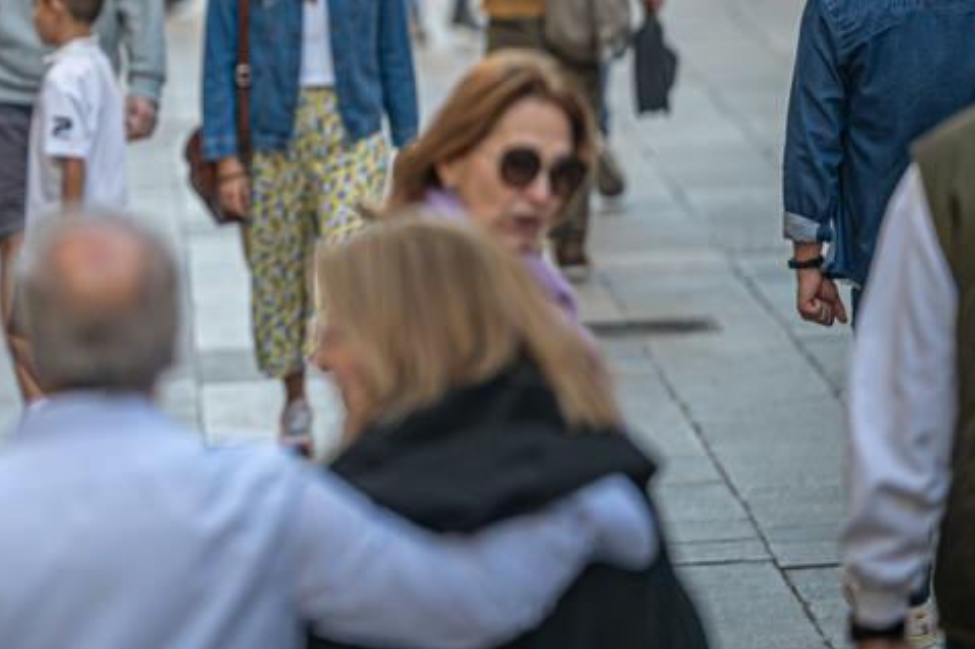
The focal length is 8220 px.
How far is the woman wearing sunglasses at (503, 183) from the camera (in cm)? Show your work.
Endpoints: (387, 200), (578, 313)
Real size: about 29.9 cm
Size in the image = sqrt((578 - 387)^2 + (313 - 200)^2) = 222 px
Distance = focal length * real size / size in the image = 8220 * 29.9 / 222 = 1107.1 cm
